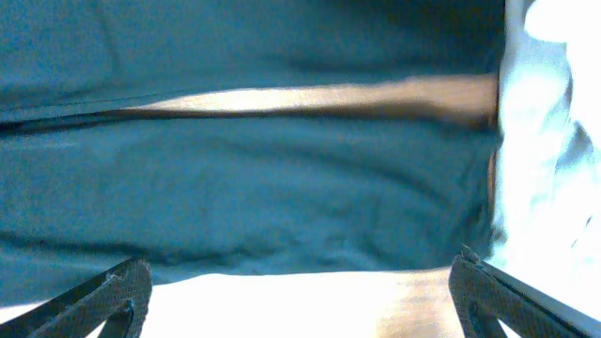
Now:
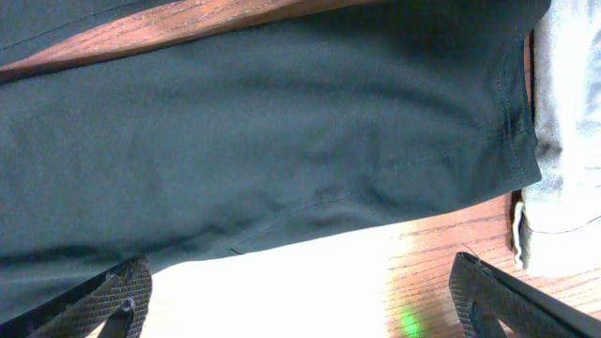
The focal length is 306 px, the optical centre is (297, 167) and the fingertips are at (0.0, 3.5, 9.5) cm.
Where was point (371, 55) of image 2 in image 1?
[384, 149]
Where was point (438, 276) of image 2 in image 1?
[412, 323]
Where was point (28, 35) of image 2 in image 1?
[153, 91]
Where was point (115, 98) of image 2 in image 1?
[199, 143]
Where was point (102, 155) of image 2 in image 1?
[175, 180]
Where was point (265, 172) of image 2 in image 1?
[293, 215]
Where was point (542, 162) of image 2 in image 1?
[494, 245]
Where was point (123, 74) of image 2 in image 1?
[209, 128]
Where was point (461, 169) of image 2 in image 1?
[437, 239]
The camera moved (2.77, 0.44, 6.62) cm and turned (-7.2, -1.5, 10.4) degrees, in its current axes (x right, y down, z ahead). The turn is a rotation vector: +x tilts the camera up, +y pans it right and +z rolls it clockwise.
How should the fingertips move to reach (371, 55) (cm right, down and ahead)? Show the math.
In image 1: (384, 149)
Lens distortion: small
With the camera's turn undone = (384, 149) rotated by (7.2, 1.5, -10.4) degrees = (386, 93)
Parallax in y = 93 - 55 = 38 px
Pixels from centre = 93 - 167 = -74 px
Depth = (focal length * move down - pixels from centre * move ahead) / parallax = (306 * 0.44 - (-74) * 6.62) / 38 = (134.64 - (-489.88)) / 38 = 624.52 / 38 = 16.4 cm
Right of the camera = (x - centre x) * depth / focal length = (371 - 297) * 16.4 / 306 = 4.0 cm
Down from the camera = (y - centre y) * depth / focal length = (55 - 167) * 16.4 / 306 = -6.0 cm
Offset = (right, down, depth) - fingertips = (4.0, -6.0, 16.4) - (0.0, 3.5, 9.5) = (4.0, -9.5, 6.9) cm
Between the fingers? no
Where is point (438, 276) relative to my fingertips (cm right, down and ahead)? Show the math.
In image 1: (412, 323)
Lens distortion: small
With the camera's turn undone = (412, 323) rotated by (7.2, 1.5, -10.4) degrees = (437, 256)
Parallax in y = 256 - 276 = -20 px
Pixels from centre = 256 - 167 = 89 px
Depth = (focal length * move down - pixels from centre * move ahead) / parallax = (306 * 0.44 - 89 * 6.62) / (-20) = (134.64 - 589.18) / (-20) = -454.54 / (-20) = 22.7 cm
Right of the camera = (x - centre x) * depth / focal length = (438 - 297) * 22.7 / 306 = 10.5 cm
Down from the camera = (y - centre y) * depth / focal length = (276 - 167) * 22.7 / 306 = 8.1 cm
Offset = (right, down, depth) - fingertips = (10.5, 8.1, 22.7) - (0.0, 3.5, 9.5) = (10.5, 4.6, 13.2) cm
Between the fingers? no
